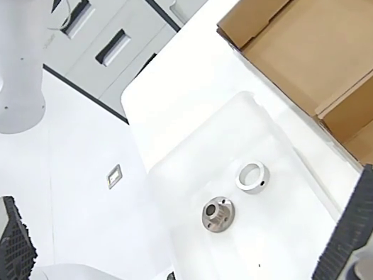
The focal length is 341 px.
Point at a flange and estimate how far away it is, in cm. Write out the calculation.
Position in the image: (215, 214)
Endpoints: (205, 227), (230, 202)
Apparent size = sqrt((230 - 205)^2 + (227 - 202)^2) = 35 px
True size ≈ 5.5 cm
Depth = focal length * true size / apparent size = 341 * 5.5 / 35 = 53.6 cm
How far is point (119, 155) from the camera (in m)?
2.35
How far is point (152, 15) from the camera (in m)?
1.05
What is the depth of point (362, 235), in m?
0.08
